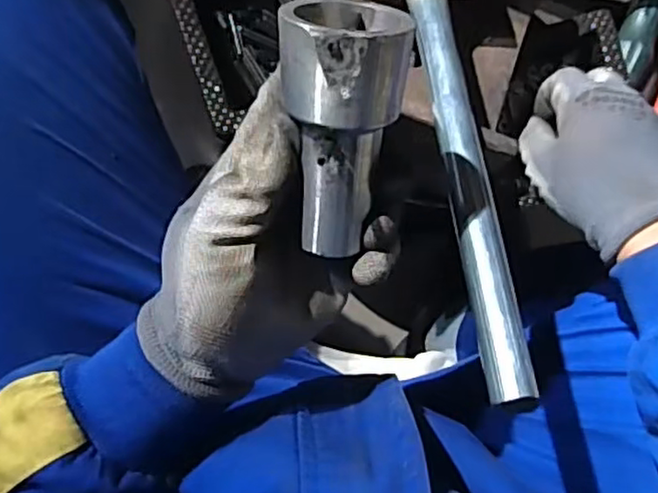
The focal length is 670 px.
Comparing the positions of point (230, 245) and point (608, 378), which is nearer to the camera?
point (230, 245)

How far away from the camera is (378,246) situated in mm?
286

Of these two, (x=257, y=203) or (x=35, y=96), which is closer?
(x=257, y=203)

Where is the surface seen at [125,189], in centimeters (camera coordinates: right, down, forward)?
(-11.5, -3.1, 39.1)

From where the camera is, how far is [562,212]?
0.408 m

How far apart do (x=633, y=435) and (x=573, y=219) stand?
5.51 inches

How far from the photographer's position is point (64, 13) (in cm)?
37.4

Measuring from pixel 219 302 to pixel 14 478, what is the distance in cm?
11.4

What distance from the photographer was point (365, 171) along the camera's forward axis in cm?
27.5

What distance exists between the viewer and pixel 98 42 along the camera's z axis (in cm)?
38.9

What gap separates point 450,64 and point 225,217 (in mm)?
159

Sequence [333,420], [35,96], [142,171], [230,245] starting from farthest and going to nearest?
1. [142,171]
2. [35,96]
3. [333,420]
4. [230,245]

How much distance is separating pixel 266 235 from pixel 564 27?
0.316 m

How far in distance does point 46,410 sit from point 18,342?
9.8cm

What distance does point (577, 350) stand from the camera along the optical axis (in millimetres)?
439

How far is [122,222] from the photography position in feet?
1.279

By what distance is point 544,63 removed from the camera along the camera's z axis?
0.483m

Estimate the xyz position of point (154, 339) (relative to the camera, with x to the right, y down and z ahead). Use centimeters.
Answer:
(-7.5, 4.1, 29.0)

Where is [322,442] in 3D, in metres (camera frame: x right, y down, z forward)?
(-0.003, 0.090, 0.301)

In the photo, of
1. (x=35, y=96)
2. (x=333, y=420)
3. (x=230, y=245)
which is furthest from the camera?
(x=35, y=96)

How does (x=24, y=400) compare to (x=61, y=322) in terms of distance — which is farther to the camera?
(x=61, y=322)

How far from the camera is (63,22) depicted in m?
0.373

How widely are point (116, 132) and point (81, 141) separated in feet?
0.075
